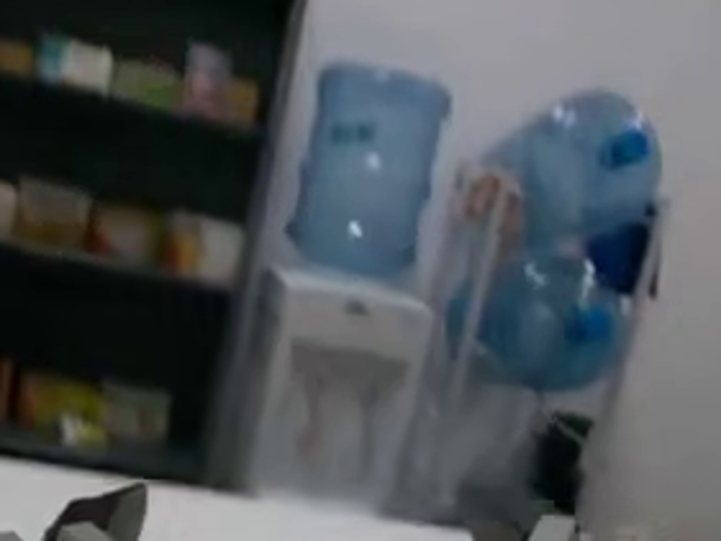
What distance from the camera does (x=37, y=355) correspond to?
1.78m

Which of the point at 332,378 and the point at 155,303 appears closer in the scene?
the point at 332,378

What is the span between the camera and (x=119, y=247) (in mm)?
1704

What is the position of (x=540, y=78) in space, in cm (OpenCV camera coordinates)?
(40.0, -43.4, 197.8)

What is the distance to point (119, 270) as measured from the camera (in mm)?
1652

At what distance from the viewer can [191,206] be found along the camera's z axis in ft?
5.96

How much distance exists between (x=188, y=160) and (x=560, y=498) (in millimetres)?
1131

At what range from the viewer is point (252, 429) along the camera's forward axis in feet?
5.19

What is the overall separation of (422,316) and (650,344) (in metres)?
0.83

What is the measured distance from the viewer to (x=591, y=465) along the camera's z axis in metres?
2.20

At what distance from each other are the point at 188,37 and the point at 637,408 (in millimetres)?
1423

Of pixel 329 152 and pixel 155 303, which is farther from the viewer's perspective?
pixel 155 303

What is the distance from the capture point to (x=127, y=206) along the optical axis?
1752 mm

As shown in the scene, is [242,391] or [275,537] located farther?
[242,391]

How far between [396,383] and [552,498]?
0.58m

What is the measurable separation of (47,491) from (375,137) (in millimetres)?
1157

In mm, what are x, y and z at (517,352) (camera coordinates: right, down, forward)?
(299, 161, 1671)

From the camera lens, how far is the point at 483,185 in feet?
5.71

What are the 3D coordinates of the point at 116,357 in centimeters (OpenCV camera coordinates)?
(-54.4, 19.4, 182.8)

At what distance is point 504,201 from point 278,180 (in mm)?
468

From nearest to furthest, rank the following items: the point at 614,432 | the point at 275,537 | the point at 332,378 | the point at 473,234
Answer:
the point at 275,537 < the point at 332,378 < the point at 473,234 < the point at 614,432

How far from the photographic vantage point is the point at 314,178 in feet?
5.40

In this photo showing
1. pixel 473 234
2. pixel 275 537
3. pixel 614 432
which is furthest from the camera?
pixel 614 432
